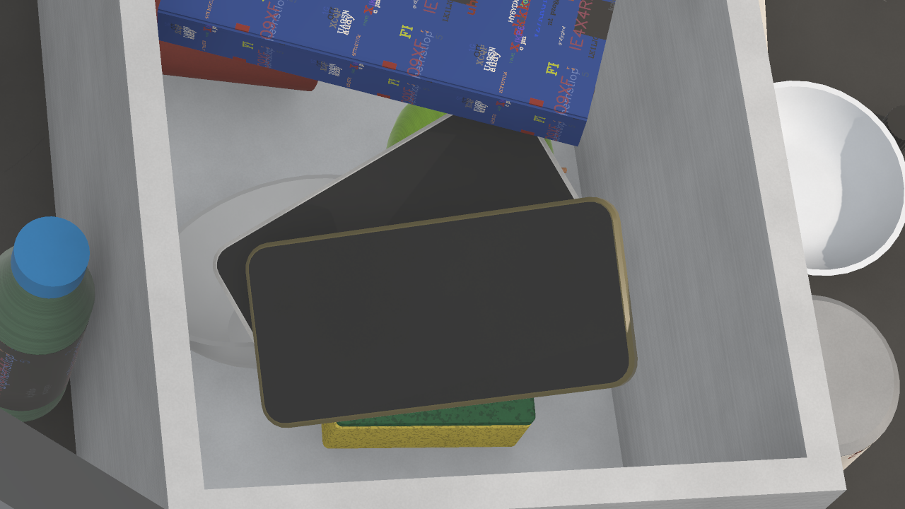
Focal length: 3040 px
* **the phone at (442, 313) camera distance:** 1.22 m
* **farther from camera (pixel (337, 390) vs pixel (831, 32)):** pixel (831, 32)
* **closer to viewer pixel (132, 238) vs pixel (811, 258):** pixel (132, 238)
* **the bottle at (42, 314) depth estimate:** 1.22 m
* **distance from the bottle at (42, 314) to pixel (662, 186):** 0.28 m
